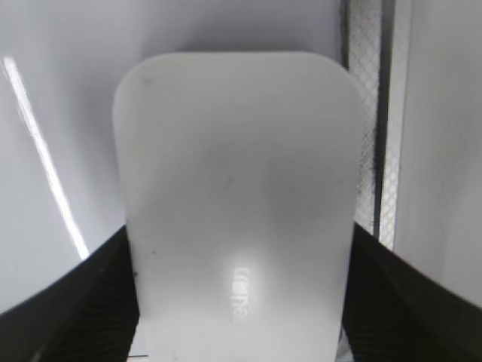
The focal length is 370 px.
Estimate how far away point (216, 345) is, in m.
0.114
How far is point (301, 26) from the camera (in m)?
0.109
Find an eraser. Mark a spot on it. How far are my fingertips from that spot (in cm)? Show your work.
Where the fingertips would meet: at (239, 244), depth ≈ 12.1 cm
Eraser: at (241, 150), depth ≈ 9.2 cm
Forward = object depth − fingertip depth = 9.2 − 12.1 = -2.9 cm
Right of the fingertips ≈ 0.1 cm
Down from the fingertips ≈ -3.0 cm
Distance = √(forward² + right² + down²) = √((-2.9)² + 0.1² + (-3.0)²) = 4.2 cm
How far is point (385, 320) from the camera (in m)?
0.079
